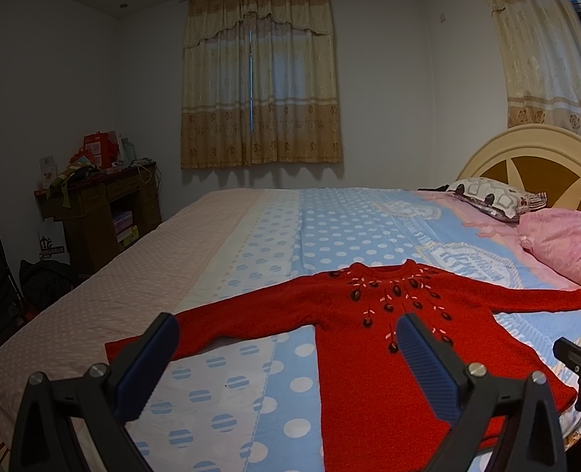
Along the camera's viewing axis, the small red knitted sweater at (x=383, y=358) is 34.2 cm out.
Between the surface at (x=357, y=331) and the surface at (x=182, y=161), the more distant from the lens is the surface at (x=182, y=161).
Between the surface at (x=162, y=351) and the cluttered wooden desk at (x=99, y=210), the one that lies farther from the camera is the cluttered wooden desk at (x=99, y=210).
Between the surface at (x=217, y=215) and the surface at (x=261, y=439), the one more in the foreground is the surface at (x=261, y=439).
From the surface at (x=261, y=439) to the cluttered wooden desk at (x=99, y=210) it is 190.4 cm.
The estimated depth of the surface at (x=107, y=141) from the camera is 186.9 cm.
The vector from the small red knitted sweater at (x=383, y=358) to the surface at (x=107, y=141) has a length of 262.9 cm.
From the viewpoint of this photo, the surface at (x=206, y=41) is 189.3 cm away.
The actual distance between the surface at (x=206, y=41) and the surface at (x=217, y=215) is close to 203.1 cm.
